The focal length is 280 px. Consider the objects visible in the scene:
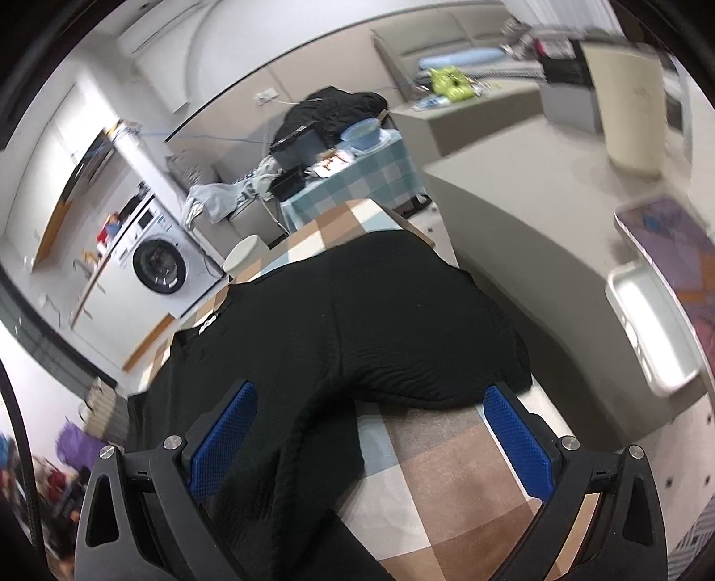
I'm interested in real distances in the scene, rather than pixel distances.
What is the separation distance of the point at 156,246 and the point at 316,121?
5.419 feet

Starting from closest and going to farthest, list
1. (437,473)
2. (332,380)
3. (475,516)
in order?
1. (475,516)
2. (437,473)
3. (332,380)

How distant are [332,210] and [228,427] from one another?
1.505 feet

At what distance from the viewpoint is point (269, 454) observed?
20.2 cm

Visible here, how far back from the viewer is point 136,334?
7.101ft

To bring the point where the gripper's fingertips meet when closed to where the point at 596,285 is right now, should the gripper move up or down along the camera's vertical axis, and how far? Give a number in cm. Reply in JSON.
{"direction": "up", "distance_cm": 5.1}

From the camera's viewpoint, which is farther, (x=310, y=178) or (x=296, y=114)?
(x=296, y=114)

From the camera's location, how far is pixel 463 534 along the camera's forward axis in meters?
0.112

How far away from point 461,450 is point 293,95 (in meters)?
2.923

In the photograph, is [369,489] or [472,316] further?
[472,316]

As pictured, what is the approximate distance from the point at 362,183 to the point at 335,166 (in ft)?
0.455

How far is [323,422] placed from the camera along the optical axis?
0.608 ft

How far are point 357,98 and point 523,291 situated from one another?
1.817 m

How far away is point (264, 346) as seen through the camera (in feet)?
1.024

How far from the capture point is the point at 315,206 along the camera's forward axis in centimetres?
109.5

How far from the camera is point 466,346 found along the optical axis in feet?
0.641

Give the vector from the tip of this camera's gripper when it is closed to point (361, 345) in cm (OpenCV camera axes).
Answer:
(-0.7, -0.3, 10.9)

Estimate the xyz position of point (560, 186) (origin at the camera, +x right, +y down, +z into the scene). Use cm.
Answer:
(15.8, -10.0, 16.8)

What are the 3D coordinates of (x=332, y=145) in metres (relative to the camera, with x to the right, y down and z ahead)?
(-0.185, -0.836, 1.227)

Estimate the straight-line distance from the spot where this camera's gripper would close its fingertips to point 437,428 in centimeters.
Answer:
7.3

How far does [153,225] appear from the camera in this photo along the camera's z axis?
167.0cm

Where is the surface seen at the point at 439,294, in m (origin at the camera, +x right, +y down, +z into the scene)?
(0.065, -0.011, 0.243)

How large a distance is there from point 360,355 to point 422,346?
0.166 ft

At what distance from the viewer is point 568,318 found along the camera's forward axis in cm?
19.6

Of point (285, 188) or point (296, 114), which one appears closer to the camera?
point (285, 188)

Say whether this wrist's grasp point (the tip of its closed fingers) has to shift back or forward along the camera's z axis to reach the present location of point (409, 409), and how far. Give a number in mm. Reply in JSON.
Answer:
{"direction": "forward", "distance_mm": 57}

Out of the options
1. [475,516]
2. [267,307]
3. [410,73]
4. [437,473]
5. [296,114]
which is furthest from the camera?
[410,73]
